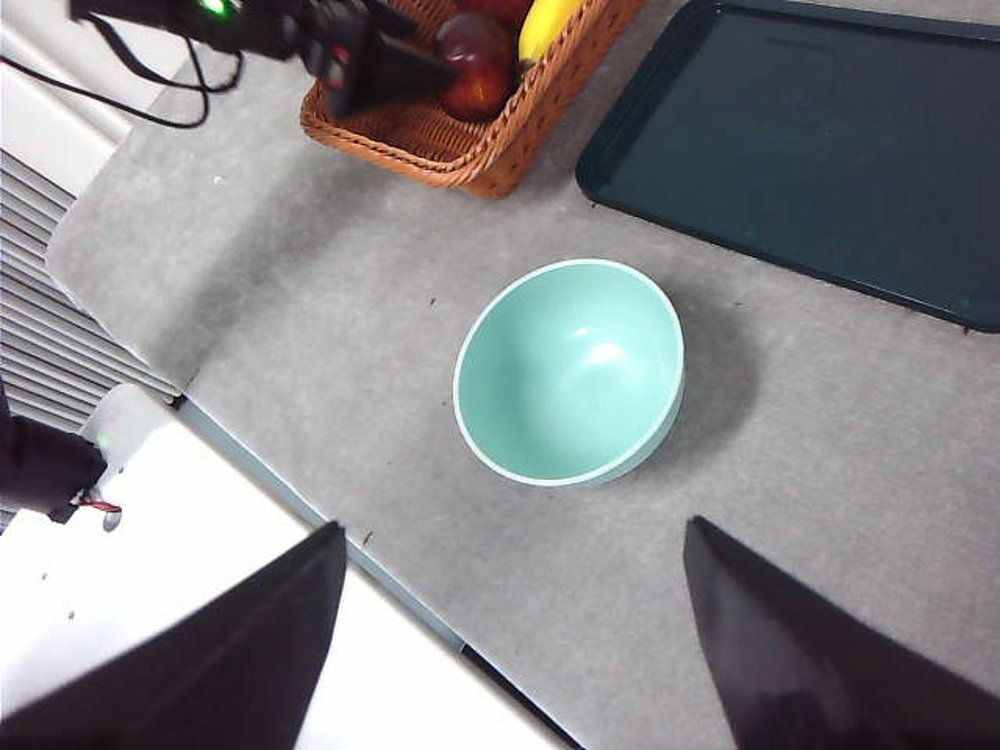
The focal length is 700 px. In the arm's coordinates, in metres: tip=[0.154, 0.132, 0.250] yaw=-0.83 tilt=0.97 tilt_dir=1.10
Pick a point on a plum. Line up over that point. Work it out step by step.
Plum: at (477, 71)
Spot straight below the gripper: (754, 677)
Gap right in the picture ≈ -0.104 m
Gap up in the picture ≈ 0.358 m
Picture right, in the arm's axes = (cos(yaw), sin(yaw)) = (cos(-0.83), sin(-0.83)) = (0.675, -0.738)
Picture up, in the arm's axes = (-sin(yaw), cos(yaw)) = (0.738, 0.675)
Move = gap right · picture right + gap up · picture up = -0.104 · (0.675, -0.738) + 0.358 · (0.738, 0.675) = (0.194, 0.318) m
Target = tip + move = (0.154, 0.132) + (0.194, 0.318) = (0.348, 0.450) m
Length of the move = √(0.194² + 0.318²) = 0.373 m
Lined up to begin with (within 0.02 m)? 0.373 ≥ 0.02, so no
